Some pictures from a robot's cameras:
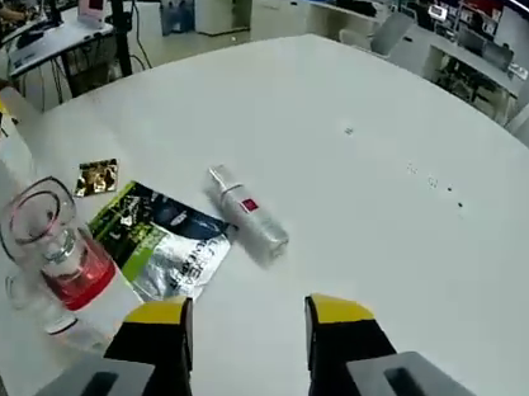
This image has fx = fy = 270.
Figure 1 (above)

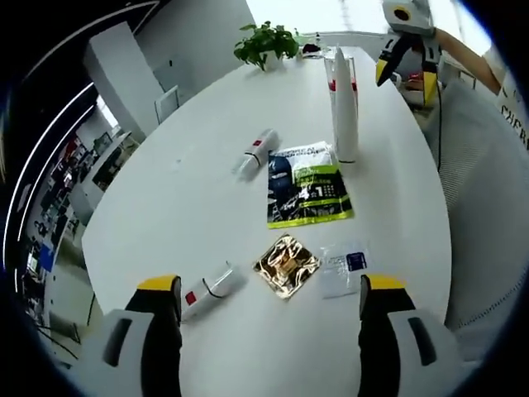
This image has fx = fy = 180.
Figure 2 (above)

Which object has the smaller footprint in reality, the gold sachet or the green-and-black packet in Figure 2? gold sachet
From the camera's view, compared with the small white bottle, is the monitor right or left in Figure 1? left
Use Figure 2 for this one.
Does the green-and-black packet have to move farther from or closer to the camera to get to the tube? closer
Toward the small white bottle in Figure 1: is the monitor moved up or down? down
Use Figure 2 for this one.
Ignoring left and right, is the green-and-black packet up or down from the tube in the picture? down
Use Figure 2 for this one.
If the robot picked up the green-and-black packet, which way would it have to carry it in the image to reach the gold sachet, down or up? down
